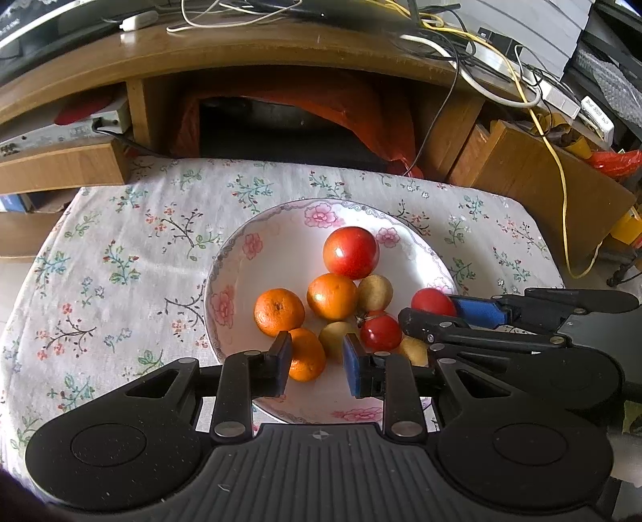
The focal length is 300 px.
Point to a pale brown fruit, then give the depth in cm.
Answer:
<333, 335>, 19.2 centimeters
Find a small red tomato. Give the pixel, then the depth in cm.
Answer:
<381, 332>, 19.8 centimeters
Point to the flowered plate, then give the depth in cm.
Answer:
<224, 296>, 19.9 centimeters
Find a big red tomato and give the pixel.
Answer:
<352, 251>
